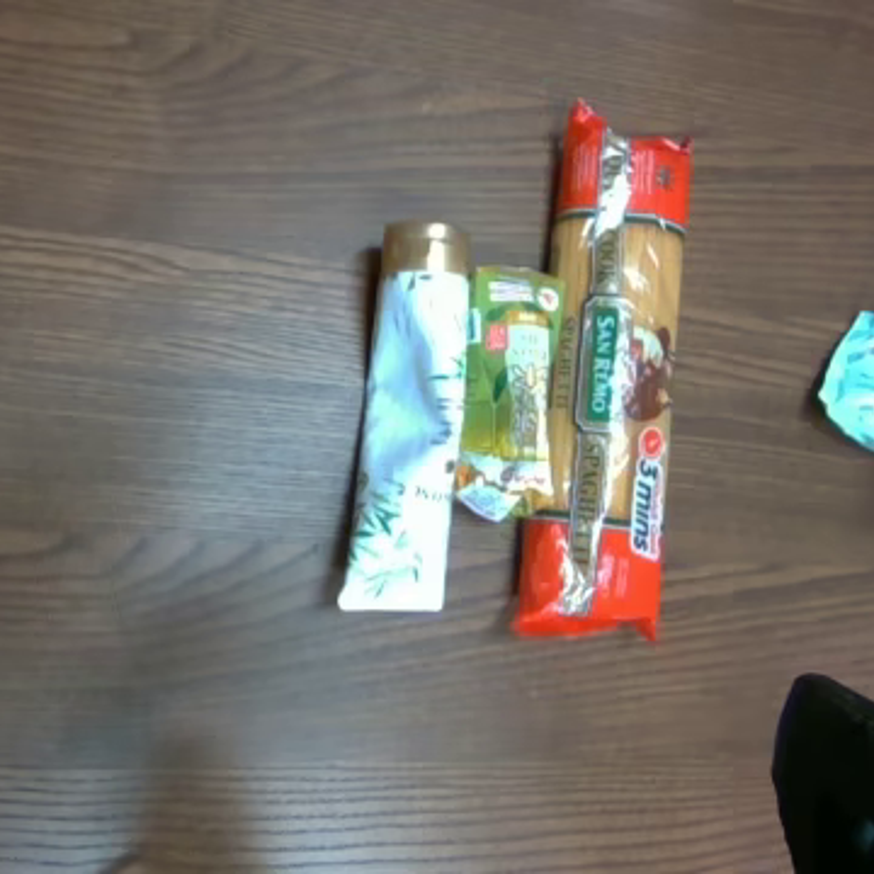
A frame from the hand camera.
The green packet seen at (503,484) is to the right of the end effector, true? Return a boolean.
True

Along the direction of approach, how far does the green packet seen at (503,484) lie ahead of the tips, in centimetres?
About 30.3 centimetres.

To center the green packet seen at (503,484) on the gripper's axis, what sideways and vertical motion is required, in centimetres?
Right 8.4 centimetres; down 13.8 centimetres.

